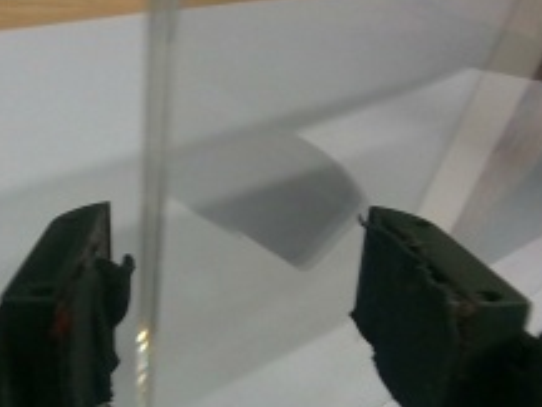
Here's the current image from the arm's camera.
Measured from the camera, the farther of the surface at (106, 13) and the surface at (234, 360) is the surface at (106, 13).
The surface at (149, 370) is at a depth of 18 centimetres.
From the lens, the surface at (139, 84) is about 31 centimetres away.
Measured from the camera, the surface at (51, 265) is 8 centimetres away.
In this image, the depth of the surface at (28, 11) is roughly 37 centimetres.
The distance from the camera to the surface at (96, 91) comes out to 30 centimetres.
